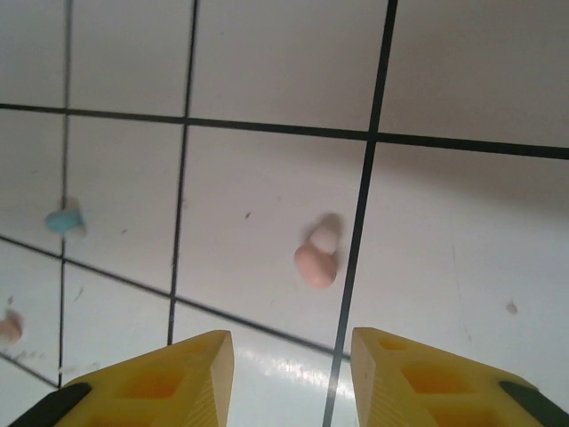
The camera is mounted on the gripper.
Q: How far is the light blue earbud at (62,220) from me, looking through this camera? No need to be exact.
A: about 22 cm
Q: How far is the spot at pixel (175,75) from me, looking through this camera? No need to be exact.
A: about 19 cm
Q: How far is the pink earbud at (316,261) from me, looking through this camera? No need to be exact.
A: about 15 cm
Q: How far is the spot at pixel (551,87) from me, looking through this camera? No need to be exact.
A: about 12 cm
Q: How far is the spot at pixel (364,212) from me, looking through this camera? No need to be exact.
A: about 15 cm
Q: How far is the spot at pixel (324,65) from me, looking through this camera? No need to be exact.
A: about 15 cm
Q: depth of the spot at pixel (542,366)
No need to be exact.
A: about 13 cm
